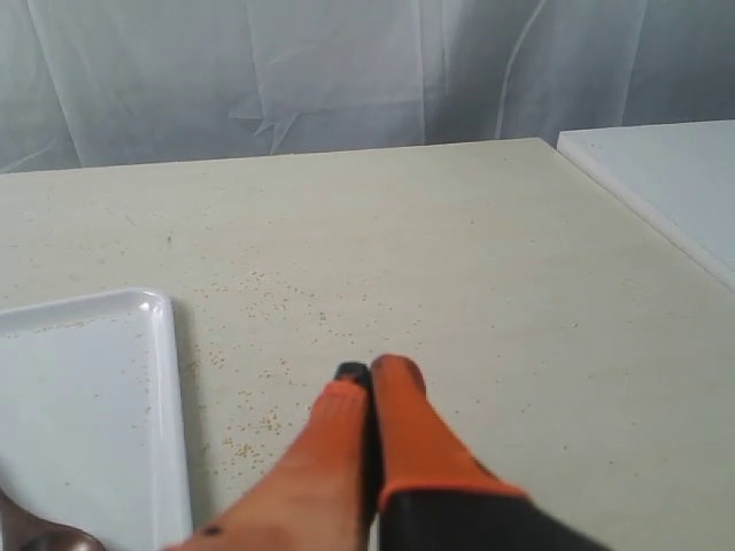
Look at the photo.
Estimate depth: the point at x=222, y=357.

390 millimeters

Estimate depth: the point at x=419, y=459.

79 millimeters

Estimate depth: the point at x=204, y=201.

584 millimeters

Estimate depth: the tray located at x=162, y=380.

368 millimeters

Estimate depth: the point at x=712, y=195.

577 millimeters

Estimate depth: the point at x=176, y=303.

440 millimeters

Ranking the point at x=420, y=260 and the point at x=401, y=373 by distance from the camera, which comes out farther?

the point at x=420, y=260

